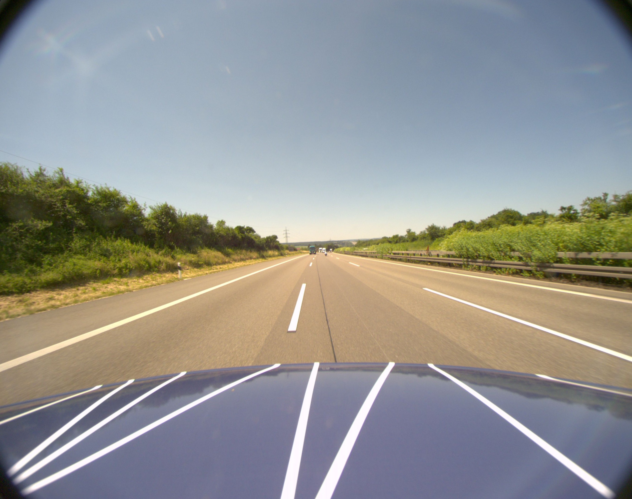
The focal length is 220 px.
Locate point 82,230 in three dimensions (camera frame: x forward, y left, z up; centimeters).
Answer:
(1503, 1588, 143)

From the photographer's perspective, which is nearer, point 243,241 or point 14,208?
point 14,208

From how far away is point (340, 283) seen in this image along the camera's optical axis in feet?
35.5

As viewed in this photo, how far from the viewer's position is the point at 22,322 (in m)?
6.10

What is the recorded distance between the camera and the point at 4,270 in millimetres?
9081

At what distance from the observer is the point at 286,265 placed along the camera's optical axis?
79.0 ft

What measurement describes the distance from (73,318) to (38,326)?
626mm

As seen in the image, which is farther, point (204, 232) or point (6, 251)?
point (204, 232)

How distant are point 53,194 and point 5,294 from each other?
27.7 ft

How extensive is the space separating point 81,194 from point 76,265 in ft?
22.9

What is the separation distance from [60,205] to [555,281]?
26234 millimetres

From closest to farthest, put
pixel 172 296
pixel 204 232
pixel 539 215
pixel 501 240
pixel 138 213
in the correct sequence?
pixel 172 296, pixel 501 240, pixel 138 213, pixel 204 232, pixel 539 215

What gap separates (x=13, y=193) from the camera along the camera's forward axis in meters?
11.4

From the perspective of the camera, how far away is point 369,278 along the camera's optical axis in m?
12.0

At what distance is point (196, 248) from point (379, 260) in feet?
73.0

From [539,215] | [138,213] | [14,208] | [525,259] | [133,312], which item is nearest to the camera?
[133,312]

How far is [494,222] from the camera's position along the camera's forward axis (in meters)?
44.2

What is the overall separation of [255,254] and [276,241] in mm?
28979

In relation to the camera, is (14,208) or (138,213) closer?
(14,208)

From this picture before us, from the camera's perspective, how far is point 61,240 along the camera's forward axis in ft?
43.1

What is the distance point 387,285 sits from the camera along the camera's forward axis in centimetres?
991

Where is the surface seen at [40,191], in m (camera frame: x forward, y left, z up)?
(12.90, 16.11, 3.50)

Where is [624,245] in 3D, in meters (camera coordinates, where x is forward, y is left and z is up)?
(6.87, -9.49, 0.19)
